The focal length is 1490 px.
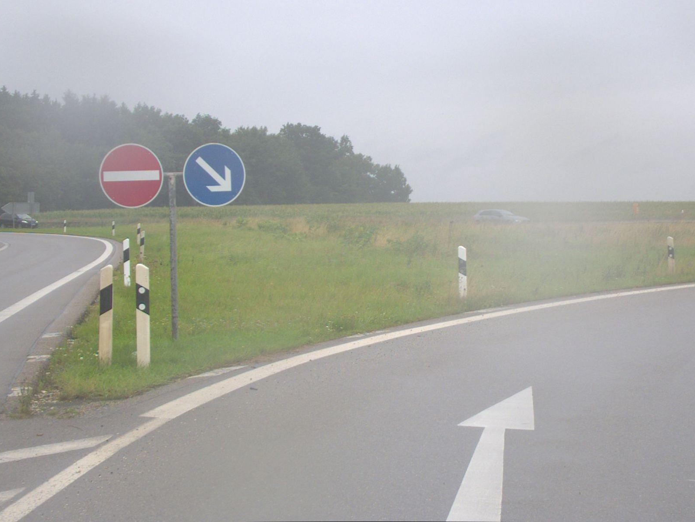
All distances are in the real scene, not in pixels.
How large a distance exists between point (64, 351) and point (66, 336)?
192mm

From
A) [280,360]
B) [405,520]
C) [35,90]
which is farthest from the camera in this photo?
[35,90]

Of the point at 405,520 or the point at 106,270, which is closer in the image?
the point at 405,520

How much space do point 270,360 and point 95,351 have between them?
267 cm

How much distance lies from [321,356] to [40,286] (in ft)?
11.4

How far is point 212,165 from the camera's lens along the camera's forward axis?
17.6 meters

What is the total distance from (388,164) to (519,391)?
474 cm

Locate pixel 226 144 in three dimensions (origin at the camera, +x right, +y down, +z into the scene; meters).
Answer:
(-1.44, -1.38, 17.69)

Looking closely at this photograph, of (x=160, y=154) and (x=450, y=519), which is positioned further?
(x=160, y=154)

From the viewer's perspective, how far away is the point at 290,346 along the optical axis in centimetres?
1699

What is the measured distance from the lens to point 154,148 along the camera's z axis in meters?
17.4

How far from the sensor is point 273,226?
57.7ft

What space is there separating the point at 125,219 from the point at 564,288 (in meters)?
12.5

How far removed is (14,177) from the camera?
17.1m

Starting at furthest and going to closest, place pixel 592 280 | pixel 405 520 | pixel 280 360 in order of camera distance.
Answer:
pixel 592 280
pixel 280 360
pixel 405 520

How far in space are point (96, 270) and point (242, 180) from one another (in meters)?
2.01

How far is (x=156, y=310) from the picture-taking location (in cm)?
1462

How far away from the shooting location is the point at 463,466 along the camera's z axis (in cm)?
942

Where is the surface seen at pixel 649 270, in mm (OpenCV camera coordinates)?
(7194, 236, 35364)

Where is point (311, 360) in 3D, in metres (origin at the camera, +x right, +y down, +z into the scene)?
(-0.38, 1.04, 15.66)

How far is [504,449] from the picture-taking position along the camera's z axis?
33.8 ft

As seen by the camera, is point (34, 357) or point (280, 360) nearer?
point (280, 360)

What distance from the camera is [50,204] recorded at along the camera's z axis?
678 inches
